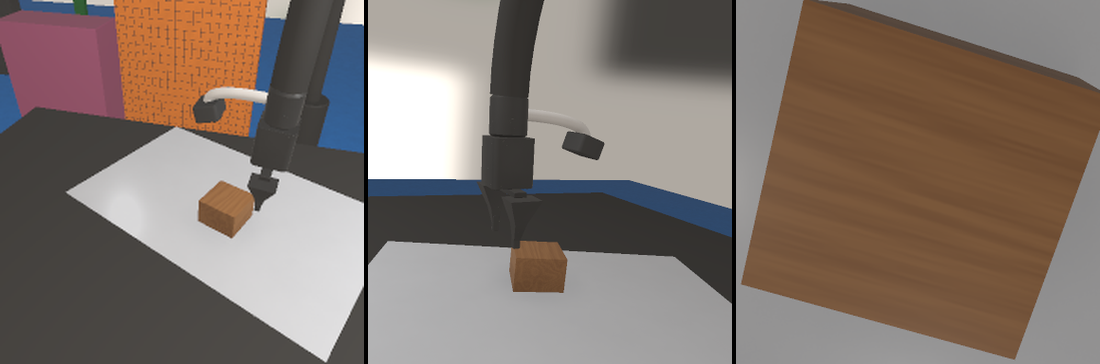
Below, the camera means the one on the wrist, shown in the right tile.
### Depth estimate for pixel [799, 252], please. Answer in centimeters.
approx. 13.4 cm

### Which is farther away in this picture, pixel [1049, 57] or the block near [918, 178]?
pixel [1049, 57]

### which one is more distant pixel [1067, 147] or pixel [777, 25]
pixel [777, 25]

### How far away from the viewer does pixel [1063, 32] sit, in centimeters?
approx. 15.7 cm

### Range to pixel [838, 166], in centimeters?
approx. 12.8 cm

### Say whether pixel [867, 225] is located less than 5.7 cm from the camera that shot this.
no

### Between the block near [918, 178] and pixel [1067, 147], how far is it, in centimeters?
approx. 3.1 cm

### How distant is pixel [777, 25] from pixel [838, 166], in centimeters?
approx. 5.6 cm

